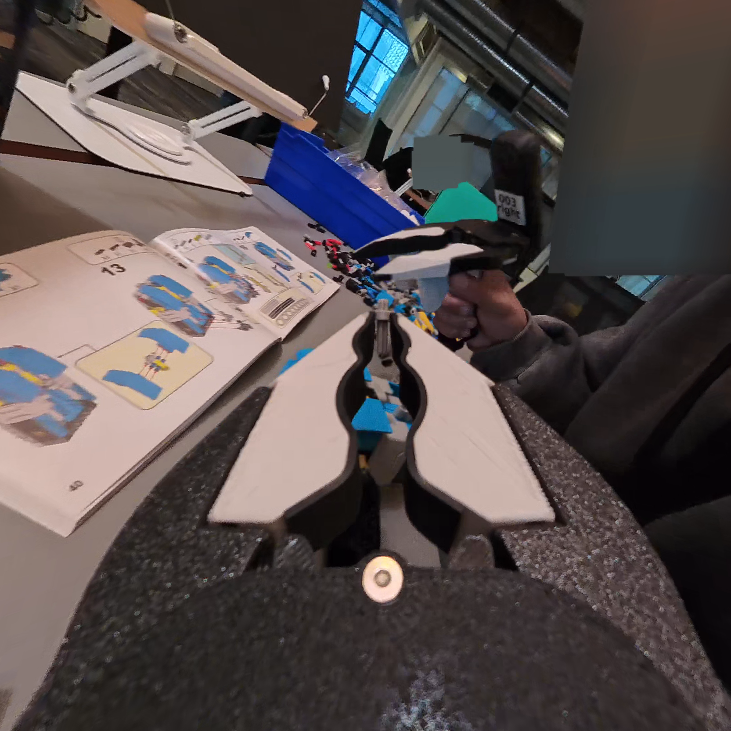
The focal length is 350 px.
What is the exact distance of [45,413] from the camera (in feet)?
0.518

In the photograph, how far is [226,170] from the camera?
21.29 inches

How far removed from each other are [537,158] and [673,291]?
19.1 centimetres

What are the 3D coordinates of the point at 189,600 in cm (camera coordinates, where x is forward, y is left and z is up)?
(5.3, 2.4, -3.3)

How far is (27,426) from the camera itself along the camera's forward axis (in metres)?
0.152

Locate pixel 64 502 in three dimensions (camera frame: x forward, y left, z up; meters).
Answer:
(0.142, 0.111, -0.050)

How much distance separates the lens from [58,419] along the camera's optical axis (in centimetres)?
15.9

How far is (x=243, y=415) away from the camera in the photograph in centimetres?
8.8

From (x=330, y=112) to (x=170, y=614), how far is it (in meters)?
0.650

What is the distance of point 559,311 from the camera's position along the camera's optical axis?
1.494m

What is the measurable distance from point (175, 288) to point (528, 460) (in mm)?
242

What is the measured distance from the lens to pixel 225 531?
0.212ft

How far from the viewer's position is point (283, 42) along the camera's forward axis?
406mm

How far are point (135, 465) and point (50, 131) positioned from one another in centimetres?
36.7

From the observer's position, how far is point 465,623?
0.048m

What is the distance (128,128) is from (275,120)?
559 millimetres

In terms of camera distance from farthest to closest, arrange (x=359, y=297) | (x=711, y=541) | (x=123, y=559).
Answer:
(x=359, y=297) > (x=711, y=541) > (x=123, y=559)

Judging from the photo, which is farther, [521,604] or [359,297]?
[359,297]

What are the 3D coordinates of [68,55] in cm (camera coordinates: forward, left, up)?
(259.1, 211.5, 223.9)

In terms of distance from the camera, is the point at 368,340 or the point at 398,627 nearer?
the point at 398,627

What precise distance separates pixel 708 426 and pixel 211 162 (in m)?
0.652

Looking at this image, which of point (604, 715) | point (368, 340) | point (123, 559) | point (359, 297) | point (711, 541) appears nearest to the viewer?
point (604, 715)
